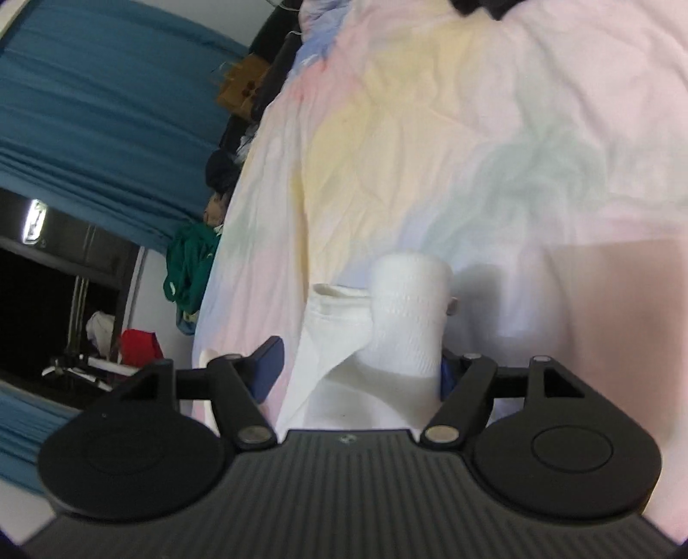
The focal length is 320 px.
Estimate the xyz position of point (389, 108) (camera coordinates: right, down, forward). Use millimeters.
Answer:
(45, -188, 331)

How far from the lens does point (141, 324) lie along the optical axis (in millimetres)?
1561

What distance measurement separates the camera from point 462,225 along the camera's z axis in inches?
8.58

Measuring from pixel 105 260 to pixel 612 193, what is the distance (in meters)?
2.158

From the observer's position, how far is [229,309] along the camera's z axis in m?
0.517

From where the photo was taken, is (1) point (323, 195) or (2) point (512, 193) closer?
(2) point (512, 193)

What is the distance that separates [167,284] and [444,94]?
5.061 ft

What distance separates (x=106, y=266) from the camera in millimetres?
1539

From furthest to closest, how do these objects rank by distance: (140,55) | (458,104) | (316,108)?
(140,55) > (316,108) > (458,104)

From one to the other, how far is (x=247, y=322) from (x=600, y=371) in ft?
1.430

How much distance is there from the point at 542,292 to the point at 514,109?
0.144 meters

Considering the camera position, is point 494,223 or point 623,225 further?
point 494,223

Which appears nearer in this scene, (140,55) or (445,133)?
(445,133)

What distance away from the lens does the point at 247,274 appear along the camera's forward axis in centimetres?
50.2

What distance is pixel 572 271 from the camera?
154mm

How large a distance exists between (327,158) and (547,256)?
31.7 centimetres

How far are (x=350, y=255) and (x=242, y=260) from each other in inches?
11.42

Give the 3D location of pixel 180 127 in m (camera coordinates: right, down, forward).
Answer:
(-0.958, -0.816, 1.485)

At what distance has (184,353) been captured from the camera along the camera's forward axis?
170.5 centimetres

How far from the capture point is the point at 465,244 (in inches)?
8.36

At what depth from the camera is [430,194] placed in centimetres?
25.1

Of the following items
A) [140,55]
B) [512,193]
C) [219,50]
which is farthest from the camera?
[219,50]

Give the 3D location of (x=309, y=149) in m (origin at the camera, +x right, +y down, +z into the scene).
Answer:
(-0.062, -0.184, 0.456)
